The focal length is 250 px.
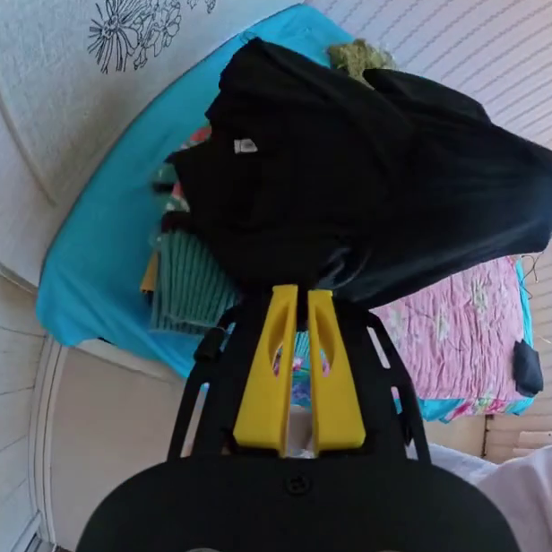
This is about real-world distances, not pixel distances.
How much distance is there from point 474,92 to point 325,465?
239.5 cm

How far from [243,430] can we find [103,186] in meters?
0.47

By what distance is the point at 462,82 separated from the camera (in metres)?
1.22

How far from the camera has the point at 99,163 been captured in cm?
36.7

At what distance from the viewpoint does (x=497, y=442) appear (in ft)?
4.49

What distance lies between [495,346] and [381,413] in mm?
1260

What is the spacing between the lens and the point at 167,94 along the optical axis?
1.495ft

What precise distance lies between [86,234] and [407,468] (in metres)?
0.47

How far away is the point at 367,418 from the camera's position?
61mm

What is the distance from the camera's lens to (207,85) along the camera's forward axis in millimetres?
517

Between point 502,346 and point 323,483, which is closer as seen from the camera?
point 323,483

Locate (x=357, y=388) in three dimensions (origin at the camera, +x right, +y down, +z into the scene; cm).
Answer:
(2.4, 3.5, 7.0)

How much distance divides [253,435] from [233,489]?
0.02 meters

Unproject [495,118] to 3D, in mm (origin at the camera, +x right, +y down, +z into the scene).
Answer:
(1749, -1343, 1315)

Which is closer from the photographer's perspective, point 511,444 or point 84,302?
point 84,302

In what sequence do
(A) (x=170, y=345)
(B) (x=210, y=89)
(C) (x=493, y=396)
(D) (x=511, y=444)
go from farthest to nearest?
1. (D) (x=511, y=444)
2. (C) (x=493, y=396)
3. (B) (x=210, y=89)
4. (A) (x=170, y=345)

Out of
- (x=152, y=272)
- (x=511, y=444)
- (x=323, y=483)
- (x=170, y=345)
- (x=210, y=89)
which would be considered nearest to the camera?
(x=323, y=483)

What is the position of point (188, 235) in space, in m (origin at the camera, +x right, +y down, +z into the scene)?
(-0.088, -0.041, 0.246)

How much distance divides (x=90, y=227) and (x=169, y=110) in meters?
0.30

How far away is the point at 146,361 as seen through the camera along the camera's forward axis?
1.333 feet

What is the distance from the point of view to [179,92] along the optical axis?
474 mm

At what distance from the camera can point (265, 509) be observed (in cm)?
3.9

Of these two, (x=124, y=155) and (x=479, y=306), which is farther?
(x=479, y=306)
